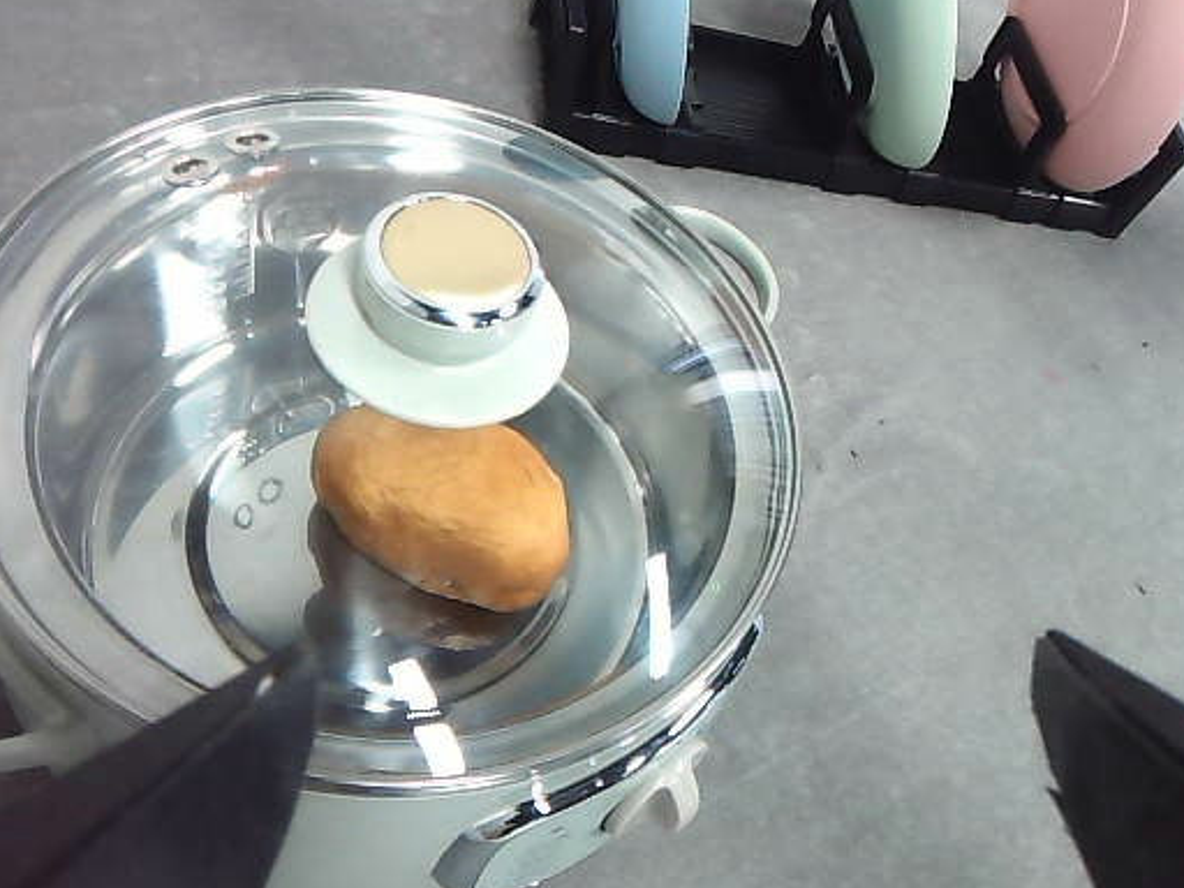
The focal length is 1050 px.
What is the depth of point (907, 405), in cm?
57.9
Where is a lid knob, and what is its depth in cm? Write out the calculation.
Position in the image: (456, 276)
Edge pixels: (366, 236), (525, 410)
Size in the image = √((525 − 366)² + (410 − 236)²) = 236 px
True size ≈ 6.1 cm
Distance = focal length × true size / size in the image = 1050 × 6.1 / 236 = 27.1 cm
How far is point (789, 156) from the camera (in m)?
0.641
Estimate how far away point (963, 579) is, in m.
0.520
